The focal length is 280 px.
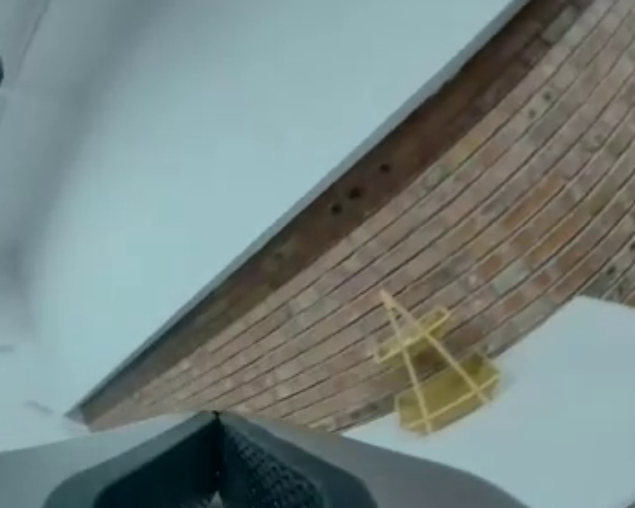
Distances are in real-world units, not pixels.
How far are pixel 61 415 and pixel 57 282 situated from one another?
1.10 m

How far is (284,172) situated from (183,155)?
432mm

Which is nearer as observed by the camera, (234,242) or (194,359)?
(234,242)

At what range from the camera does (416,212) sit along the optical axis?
0.84 m

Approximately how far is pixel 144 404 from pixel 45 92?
204.8cm

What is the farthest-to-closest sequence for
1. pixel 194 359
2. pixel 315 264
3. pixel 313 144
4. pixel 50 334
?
pixel 50 334 > pixel 194 359 > pixel 315 264 > pixel 313 144

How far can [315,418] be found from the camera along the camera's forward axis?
0.90 m

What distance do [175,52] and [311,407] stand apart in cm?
150.6

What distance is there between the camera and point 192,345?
1.07 meters

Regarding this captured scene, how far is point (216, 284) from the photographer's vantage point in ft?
3.09

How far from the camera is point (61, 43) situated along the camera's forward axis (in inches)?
38.17

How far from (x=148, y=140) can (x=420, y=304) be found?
119.0 cm

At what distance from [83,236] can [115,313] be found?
0.52 m

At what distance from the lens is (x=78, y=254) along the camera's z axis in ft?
3.92

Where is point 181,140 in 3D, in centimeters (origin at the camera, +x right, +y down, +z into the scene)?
(-49.0, -44.7, 95.2)

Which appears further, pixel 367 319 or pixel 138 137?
pixel 138 137

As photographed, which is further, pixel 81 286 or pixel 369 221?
pixel 81 286

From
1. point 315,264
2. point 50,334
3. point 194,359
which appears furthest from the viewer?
point 50,334

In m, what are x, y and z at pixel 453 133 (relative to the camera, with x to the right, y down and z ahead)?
(0.406, -0.342, 0.813)

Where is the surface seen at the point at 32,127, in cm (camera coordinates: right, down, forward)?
(-182.7, -95.1, 118.5)

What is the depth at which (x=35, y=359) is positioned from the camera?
4.656 feet

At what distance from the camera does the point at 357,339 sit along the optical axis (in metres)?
0.88

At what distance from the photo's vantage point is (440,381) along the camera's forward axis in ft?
2.49
